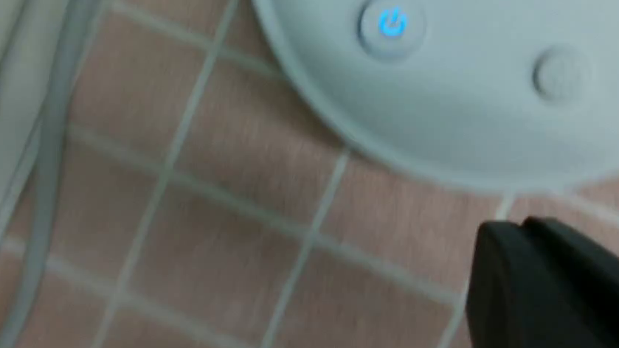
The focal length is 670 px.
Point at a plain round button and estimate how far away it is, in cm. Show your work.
Location: (558, 72)
Endpoints: (535, 69), (589, 82)
Size in pixels = sqrt((589 - 535)^2 + (82 - 69)^2) = 56 px
Physical size ≈ 1.4 cm
Depth = focal length * physical size / size in pixels = 670 * 1.4 / 56 = 16.7 cm
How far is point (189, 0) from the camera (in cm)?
20.0
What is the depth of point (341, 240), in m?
0.201
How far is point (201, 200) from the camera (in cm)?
20.3
